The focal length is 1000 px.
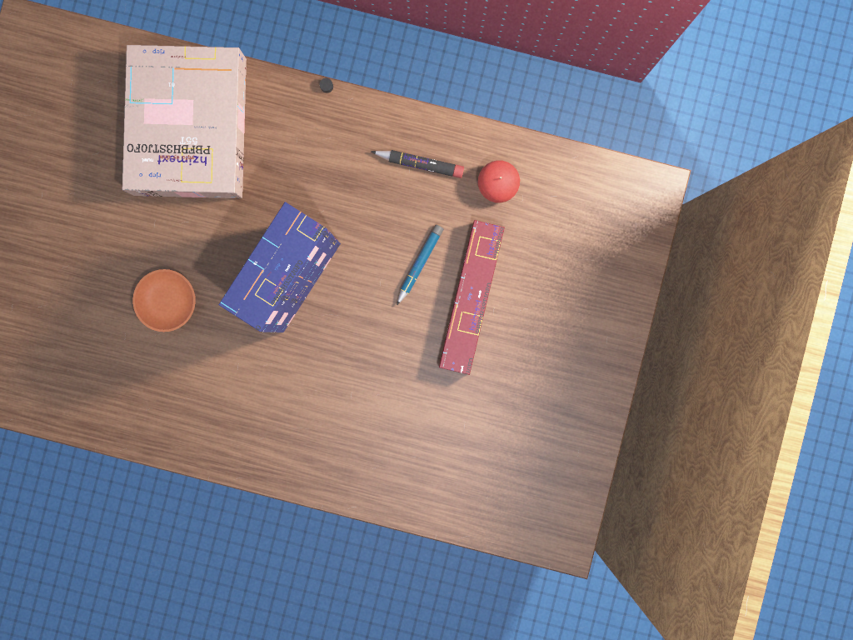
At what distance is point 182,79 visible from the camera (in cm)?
138.6

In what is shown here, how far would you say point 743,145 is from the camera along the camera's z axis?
2219 millimetres

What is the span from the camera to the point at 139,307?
1424 millimetres

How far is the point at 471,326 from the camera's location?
4.596ft

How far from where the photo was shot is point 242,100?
4.675 feet

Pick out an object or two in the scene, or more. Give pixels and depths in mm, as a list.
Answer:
- box [281, 271]: 1234 mm

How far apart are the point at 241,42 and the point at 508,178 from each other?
42.28 inches

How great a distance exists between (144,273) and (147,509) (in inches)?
36.68

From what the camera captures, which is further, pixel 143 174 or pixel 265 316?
pixel 143 174

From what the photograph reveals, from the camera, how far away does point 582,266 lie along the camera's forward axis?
1440 mm

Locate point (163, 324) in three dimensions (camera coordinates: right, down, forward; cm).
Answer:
(-37.7, 0.7, 142.8)

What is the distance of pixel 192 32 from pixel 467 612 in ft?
4.684

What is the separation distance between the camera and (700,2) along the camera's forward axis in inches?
66.75

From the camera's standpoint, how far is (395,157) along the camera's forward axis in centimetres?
142.5

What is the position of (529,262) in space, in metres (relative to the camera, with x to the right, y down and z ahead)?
(0.149, -0.082, 1.440)

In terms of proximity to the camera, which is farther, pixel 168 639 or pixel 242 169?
pixel 168 639

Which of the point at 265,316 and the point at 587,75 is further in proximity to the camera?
the point at 587,75

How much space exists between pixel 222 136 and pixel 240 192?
8.5cm
